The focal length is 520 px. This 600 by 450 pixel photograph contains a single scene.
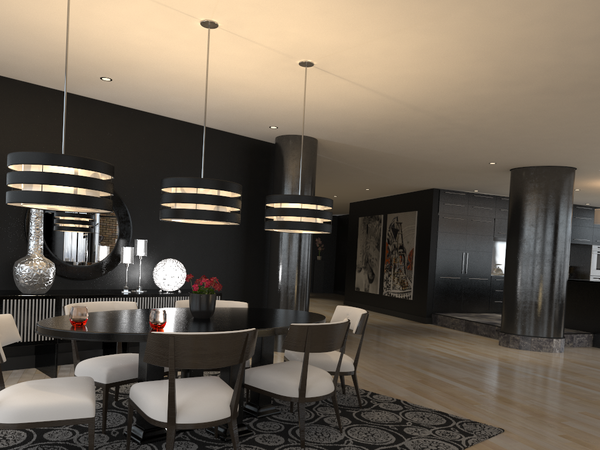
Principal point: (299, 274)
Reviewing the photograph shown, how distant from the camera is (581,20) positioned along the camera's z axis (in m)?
3.13

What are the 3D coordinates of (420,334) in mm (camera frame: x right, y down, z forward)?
(2062, 1027, 8813)

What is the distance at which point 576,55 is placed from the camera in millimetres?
3645

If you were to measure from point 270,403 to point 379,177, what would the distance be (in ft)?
20.9

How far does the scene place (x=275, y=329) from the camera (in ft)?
10.6

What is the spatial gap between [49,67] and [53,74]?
0.62 ft

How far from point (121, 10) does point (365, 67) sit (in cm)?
183

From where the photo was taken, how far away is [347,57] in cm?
389

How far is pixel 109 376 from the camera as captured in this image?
3323 millimetres

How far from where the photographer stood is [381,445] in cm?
339

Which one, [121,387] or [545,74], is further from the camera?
[121,387]

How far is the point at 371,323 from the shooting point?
10103 mm

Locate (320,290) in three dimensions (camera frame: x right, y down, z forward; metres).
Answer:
(0.70, 0.57, 17.92)

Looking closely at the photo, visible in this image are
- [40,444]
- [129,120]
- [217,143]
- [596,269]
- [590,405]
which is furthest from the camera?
[596,269]

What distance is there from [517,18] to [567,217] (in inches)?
205

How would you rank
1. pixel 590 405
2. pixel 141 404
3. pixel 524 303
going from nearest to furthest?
pixel 141 404 < pixel 590 405 < pixel 524 303

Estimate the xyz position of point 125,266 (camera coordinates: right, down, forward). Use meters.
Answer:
(-1.91, -0.09, 5.66)

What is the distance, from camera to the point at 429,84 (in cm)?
440

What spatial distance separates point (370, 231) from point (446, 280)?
8.99ft

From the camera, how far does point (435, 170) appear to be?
8391 millimetres

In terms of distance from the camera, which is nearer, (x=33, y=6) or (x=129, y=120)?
(x=33, y=6)

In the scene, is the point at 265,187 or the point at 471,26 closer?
the point at 471,26

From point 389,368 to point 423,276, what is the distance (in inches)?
198
